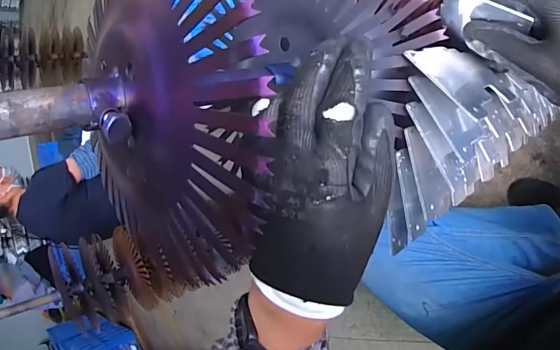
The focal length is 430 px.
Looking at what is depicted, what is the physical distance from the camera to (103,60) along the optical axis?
263 millimetres

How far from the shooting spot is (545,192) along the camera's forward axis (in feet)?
2.61

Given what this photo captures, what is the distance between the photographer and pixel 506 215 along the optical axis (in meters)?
0.68

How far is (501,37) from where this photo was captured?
255 millimetres

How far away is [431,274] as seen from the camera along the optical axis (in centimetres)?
60.0

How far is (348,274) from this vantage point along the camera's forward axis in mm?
276

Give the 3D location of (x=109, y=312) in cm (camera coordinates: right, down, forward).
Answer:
(-44.7, 34.4, 98.0)

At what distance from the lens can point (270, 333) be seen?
297 mm

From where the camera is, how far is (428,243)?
0.63 m

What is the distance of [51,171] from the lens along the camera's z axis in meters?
1.27

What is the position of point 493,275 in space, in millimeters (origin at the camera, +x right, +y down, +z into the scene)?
(306, 161, 578)
